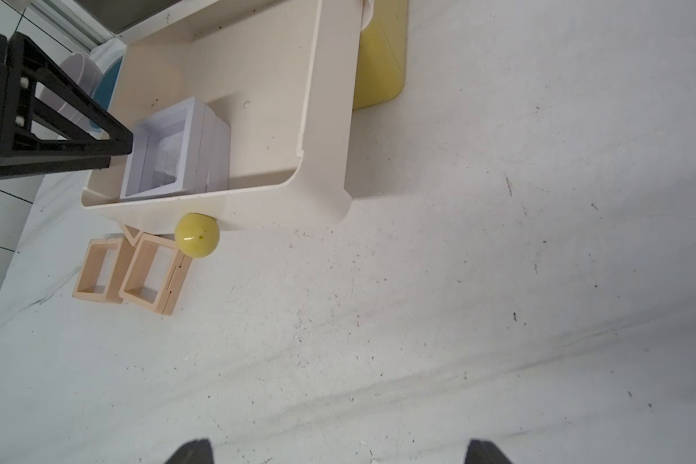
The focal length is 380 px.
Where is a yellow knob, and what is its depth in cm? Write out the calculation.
Location: (196, 228)
Edge pixels: (175, 235), (218, 235)
Apparent size = 218 - 175 = 43 px
Actual size ≈ 2.8 cm
Distance = focal length * actual size / apparent size = 380 * 2.8 / 43 = 24.7 cm
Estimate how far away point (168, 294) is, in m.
0.383
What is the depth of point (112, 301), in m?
0.427
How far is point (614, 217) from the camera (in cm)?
23.3
